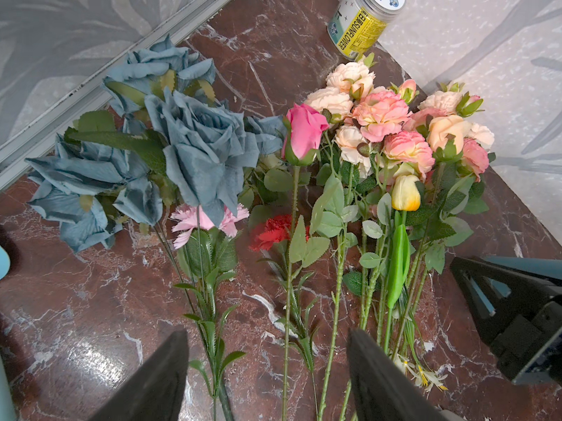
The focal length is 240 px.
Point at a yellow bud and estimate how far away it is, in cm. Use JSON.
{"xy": [406, 200], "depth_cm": 29.4}
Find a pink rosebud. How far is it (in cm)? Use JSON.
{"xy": [474, 160], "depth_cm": 34.5}
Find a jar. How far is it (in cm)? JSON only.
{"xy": [361, 18], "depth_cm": 34.8}
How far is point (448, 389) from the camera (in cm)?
36.5
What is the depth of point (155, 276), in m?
0.264
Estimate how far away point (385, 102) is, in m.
0.284
